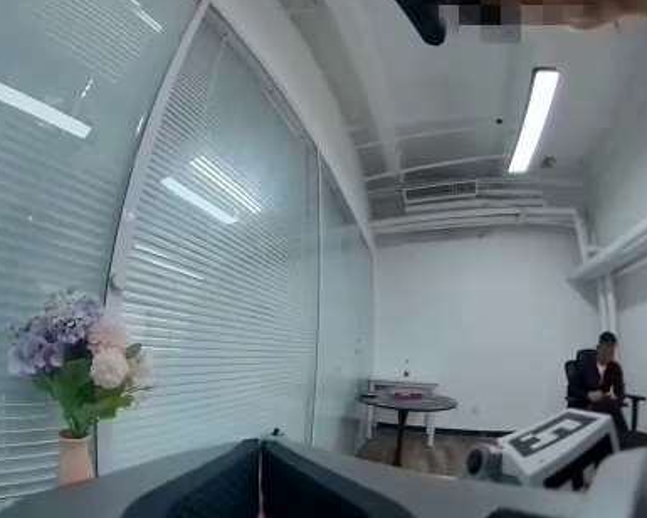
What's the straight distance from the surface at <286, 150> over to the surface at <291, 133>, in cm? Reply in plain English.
The real-world distance between the surface at <286, 150> and the surface at <291, 133> is approximately 19 centimeters.
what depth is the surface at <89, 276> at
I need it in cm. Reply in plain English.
The distance between the camera and the surface at <89, 276> comes out to 33 centimeters.
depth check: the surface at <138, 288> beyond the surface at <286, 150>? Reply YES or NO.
NO
